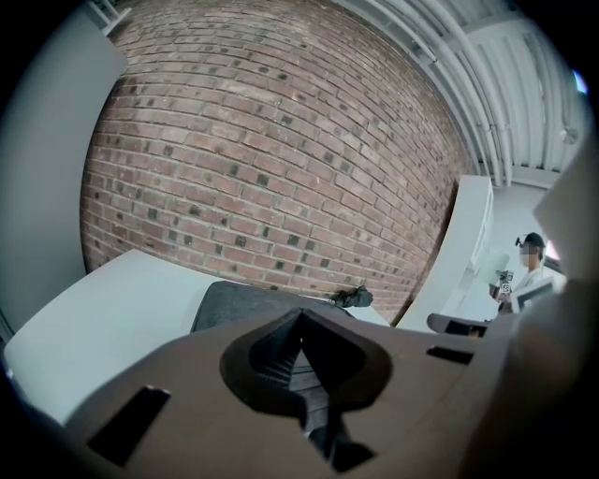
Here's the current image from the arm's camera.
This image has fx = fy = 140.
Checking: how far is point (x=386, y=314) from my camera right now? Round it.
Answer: Around 94 cm
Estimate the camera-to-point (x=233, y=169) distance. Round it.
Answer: Around 42 cm
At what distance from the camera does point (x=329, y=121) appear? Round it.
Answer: Around 45 cm
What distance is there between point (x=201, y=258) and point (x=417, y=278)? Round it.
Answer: Around 144 cm
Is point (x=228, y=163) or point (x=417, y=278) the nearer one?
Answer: Point (x=228, y=163)
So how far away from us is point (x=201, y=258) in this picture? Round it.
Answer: Around 48 cm
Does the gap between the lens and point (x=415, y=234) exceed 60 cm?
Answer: Yep
